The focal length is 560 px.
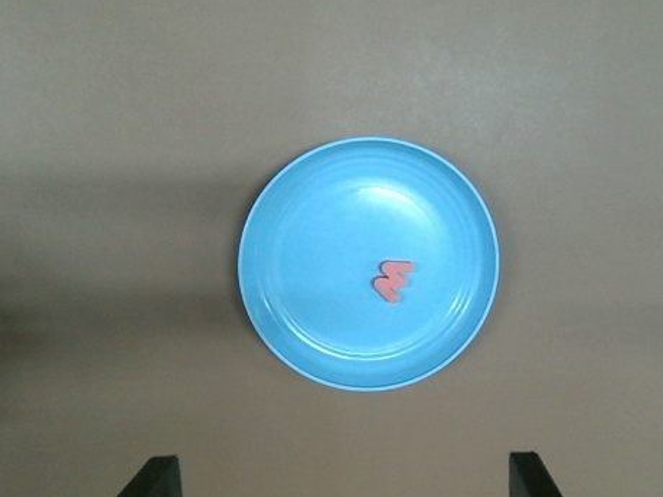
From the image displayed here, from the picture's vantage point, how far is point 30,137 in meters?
0.427

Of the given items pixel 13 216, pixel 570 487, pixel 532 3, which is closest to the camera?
pixel 532 3

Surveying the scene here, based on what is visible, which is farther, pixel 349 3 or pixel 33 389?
pixel 33 389

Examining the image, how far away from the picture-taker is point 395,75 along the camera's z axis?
417 millimetres

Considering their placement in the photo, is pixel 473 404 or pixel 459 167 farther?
pixel 473 404

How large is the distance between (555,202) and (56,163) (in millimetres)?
382

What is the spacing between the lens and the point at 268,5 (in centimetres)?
40.9

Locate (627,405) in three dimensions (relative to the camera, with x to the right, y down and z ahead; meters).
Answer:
(0.261, 0.139, 0.466)

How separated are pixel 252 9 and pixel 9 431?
1.262 feet

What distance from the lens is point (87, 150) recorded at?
42.9 cm

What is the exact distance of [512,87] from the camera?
1.370ft

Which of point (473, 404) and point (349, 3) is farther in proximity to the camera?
point (473, 404)

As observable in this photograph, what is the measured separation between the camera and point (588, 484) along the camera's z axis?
1.578ft

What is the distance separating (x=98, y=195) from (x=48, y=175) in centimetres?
3.8

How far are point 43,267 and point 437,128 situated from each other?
0.319m

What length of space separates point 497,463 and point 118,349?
0.334 metres

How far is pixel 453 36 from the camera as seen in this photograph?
16.19 inches

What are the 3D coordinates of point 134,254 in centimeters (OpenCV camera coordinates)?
(-15.0, 0.5, 44.3)

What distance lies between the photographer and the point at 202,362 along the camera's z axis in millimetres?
459

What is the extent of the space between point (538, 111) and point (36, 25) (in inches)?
14.57

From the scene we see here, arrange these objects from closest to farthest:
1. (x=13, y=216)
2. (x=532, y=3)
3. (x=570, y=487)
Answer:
(x=532, y=3)
(x=13, y=216)
(x=570, y=487)

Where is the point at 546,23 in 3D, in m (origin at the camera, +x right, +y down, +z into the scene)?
(0.163, -0.170, 0.409)

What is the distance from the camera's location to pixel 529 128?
0.423 m
